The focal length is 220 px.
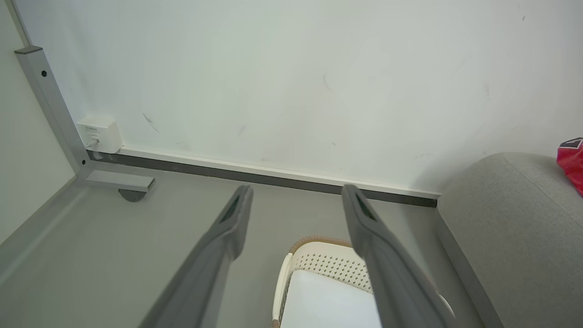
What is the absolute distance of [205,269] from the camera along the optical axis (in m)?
0.066

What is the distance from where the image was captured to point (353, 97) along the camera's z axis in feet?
1.945

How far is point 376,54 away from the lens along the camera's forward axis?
20.71 inches

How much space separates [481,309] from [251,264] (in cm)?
55.8

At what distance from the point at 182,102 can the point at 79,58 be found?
267 millimetres

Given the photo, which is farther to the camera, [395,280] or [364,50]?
[364,50]

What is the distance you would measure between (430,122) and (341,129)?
0.253 metres

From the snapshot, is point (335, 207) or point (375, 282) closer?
point (375, 282)

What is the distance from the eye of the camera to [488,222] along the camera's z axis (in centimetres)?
50.2

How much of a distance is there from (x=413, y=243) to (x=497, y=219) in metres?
0.255

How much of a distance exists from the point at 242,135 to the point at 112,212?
0.415 meters

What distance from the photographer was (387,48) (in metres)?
0.517

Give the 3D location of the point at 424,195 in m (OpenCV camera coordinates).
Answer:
(0.482, 0.079, 0.802)

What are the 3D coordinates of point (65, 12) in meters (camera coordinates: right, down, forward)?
(-0.525, -0.373, 0.472)

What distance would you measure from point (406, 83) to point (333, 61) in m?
0.199

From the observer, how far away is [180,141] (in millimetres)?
687

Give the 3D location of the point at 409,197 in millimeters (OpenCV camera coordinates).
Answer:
(431, 88, 814)

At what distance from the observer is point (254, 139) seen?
679mm

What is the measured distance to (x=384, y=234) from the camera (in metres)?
0.076

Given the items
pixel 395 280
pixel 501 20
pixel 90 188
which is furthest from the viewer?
pixel 90 188

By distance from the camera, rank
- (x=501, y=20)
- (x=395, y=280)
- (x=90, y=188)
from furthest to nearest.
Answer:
(x=90, y=188) → (x=501, y=20) → (x=395, y=280)

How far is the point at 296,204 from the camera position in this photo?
2.436 ft
